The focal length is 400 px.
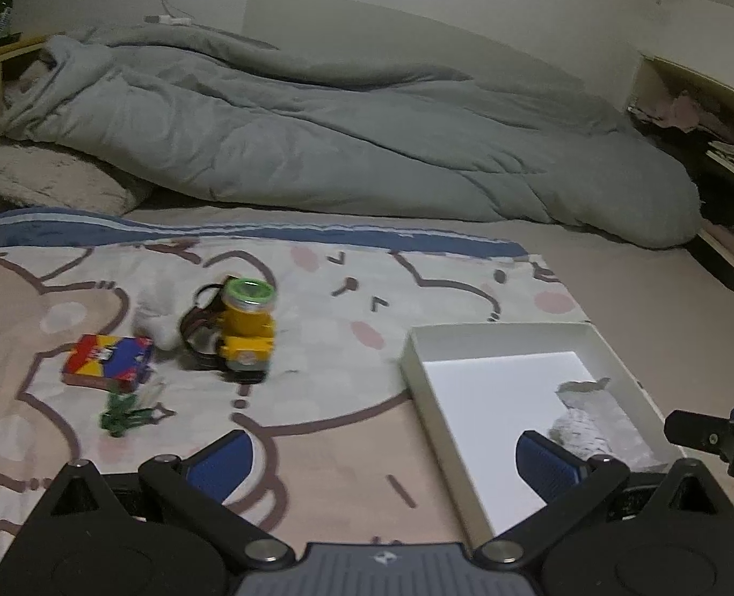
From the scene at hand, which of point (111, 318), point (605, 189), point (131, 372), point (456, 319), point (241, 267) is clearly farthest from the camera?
point (605, 189)

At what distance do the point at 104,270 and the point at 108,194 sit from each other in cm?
18.6

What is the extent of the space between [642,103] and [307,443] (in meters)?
1.707

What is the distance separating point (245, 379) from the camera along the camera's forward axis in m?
0.377

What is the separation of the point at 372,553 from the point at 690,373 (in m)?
0.753

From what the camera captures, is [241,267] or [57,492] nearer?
[57,492]

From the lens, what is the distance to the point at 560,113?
40.10 inches

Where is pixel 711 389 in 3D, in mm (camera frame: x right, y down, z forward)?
(623, 146, 510)

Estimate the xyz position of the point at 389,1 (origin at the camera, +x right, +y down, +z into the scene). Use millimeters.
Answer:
(53, -879, 941)

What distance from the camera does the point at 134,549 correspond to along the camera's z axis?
51 millimetres

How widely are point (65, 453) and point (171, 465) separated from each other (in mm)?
288

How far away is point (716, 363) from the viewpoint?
0.577m

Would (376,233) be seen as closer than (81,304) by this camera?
No

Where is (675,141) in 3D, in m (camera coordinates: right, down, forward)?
(1.089, -0.605, 1.047)

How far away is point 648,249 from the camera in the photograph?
3.117 feet

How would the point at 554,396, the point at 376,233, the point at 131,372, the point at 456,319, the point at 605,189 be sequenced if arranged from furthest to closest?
1. the point at 605,189
2. the point at 376,233
3. the point at 456,319
4. the point at 554,396
5. the point at 131,372

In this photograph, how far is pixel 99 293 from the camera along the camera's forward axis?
1.349ft

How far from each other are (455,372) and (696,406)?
1.463 feet

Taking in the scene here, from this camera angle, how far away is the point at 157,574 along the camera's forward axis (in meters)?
0.046

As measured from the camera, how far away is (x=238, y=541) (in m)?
0.060

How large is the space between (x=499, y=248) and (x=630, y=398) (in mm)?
355

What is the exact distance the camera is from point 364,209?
711mm

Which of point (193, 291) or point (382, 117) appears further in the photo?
point (382, 117)
